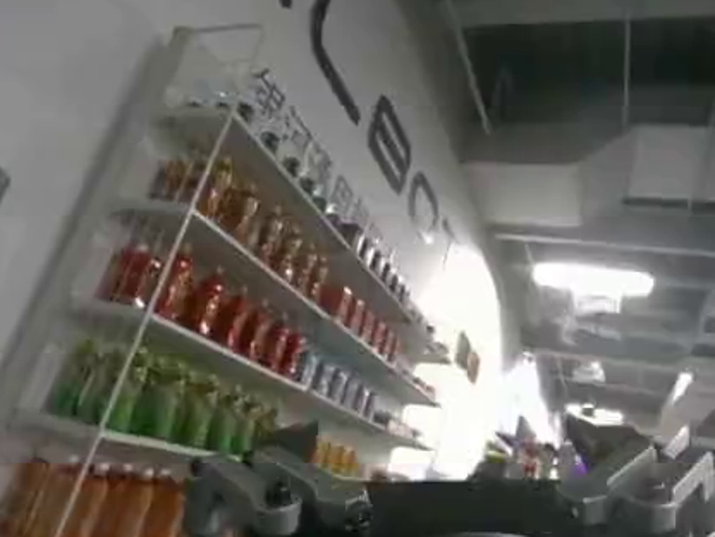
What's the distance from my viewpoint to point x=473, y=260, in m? About 5.551 meters
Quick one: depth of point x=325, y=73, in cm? About 292.4 centimeters
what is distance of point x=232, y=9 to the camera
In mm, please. About 2304 millimeters
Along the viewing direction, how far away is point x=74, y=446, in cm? About 172.4 centimeters
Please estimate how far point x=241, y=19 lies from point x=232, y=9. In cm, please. About 5.4 centimeters
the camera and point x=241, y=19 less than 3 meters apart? Yes
